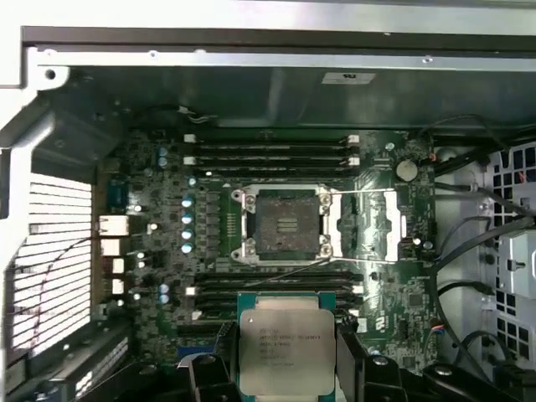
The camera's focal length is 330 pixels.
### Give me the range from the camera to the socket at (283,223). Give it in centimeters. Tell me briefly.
The socket at (283,223) has a depth from the camera of 30.9 cm.

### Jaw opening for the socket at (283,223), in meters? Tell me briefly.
The span of the socket at (283,223) from edge to edge is 0.088 m.

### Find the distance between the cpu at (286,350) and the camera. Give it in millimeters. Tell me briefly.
From the lens, the cpu at (286,350) is about 148 mm away.

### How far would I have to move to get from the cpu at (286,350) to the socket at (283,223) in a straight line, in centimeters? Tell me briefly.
A string stretched from the cpu at (286,350) to the socket at (283,223) would measure 16.8 cm.

